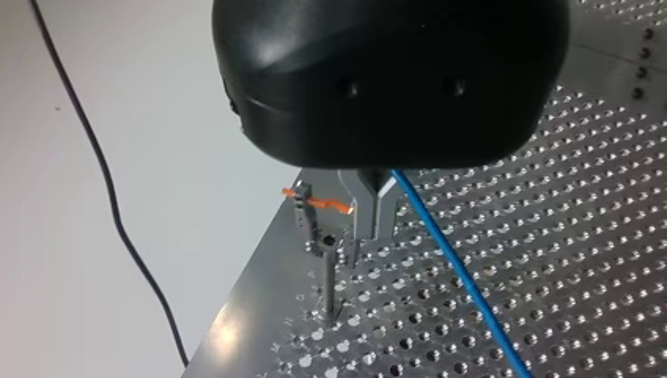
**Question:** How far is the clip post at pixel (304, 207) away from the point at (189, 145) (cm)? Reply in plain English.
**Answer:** roughly 26.2 cm

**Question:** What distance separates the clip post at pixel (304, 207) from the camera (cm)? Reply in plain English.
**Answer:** Roughly 21.5 cm from the viewpoint.

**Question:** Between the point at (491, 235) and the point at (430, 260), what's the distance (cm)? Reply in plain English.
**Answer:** They're about 5.6 cm apart.

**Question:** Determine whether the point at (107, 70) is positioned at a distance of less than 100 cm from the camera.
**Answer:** Yes.

